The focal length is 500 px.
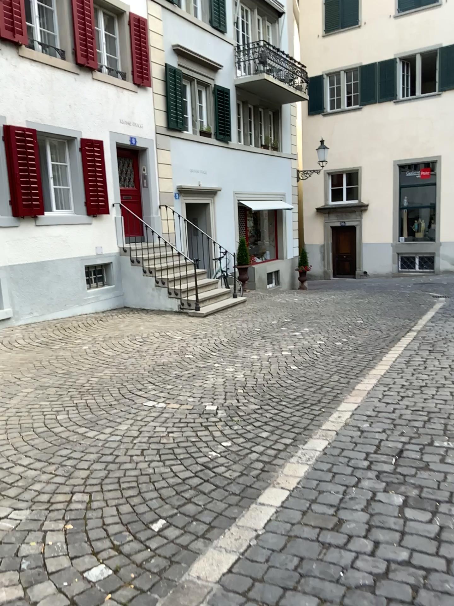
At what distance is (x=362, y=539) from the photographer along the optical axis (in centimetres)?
226

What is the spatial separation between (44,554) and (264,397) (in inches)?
97.7

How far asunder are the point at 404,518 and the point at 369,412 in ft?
5.13

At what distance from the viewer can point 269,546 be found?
224 cm

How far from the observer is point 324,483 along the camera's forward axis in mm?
2822

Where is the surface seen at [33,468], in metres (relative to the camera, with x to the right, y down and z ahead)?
(-1.17, 1.01, 3.03)

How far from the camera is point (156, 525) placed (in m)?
2.43

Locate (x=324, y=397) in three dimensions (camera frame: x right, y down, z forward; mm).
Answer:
(831, 834, 4348)

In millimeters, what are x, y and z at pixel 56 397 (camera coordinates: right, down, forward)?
(-1490, 839, 4375)

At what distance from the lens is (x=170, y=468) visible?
10.1 ft

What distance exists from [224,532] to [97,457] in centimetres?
119

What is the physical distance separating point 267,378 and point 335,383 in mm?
667

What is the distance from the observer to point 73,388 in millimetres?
4641

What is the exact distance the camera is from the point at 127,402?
4.29m

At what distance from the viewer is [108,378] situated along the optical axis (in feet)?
16.3

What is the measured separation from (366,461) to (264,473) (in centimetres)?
63

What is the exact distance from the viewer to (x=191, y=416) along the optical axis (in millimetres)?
3967
